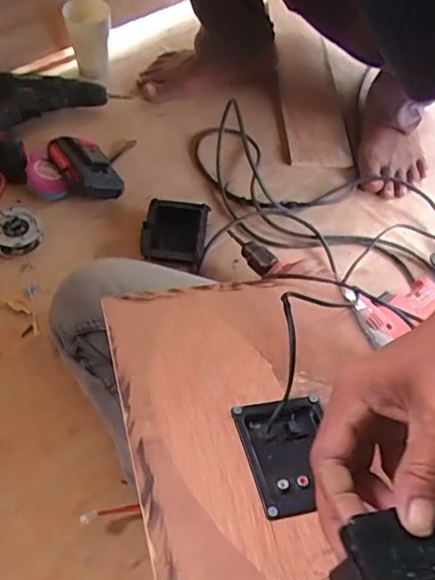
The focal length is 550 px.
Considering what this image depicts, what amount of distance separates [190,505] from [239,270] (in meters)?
0.415

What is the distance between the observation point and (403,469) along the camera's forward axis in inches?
12.21

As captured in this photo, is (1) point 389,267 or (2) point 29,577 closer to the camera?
(2) point 29,577

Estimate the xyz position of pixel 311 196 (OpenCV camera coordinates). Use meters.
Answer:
(0.146, -0.146, 0.865)

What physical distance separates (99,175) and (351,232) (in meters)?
0.374

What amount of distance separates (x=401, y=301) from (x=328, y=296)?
0.197 metres

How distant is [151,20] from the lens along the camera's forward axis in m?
0.959

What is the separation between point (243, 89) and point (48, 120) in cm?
32.2

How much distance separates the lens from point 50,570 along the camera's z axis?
20.68 inches

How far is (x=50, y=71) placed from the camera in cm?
90.4

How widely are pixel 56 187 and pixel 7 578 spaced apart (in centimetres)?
47.7

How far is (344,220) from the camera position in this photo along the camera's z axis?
82.7cm

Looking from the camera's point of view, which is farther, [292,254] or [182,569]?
[292,254]

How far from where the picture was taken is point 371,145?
84.6cm

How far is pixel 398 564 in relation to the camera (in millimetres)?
286

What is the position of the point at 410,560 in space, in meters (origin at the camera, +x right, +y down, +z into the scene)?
(0.101, 0.142, 0.291)

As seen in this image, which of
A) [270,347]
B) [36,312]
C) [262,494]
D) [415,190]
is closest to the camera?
[262,494]

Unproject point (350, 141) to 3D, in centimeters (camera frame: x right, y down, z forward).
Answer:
(21.3, -23.8, 89.5)

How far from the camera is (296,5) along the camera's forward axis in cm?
93.6

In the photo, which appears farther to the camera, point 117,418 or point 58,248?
point 58,248

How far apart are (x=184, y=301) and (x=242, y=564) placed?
24.4 cm

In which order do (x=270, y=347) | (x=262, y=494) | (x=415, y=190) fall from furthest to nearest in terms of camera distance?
(x=415, y=190), (x=270, y=347), (x=262, y=494)

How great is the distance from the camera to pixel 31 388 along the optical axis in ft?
2.056
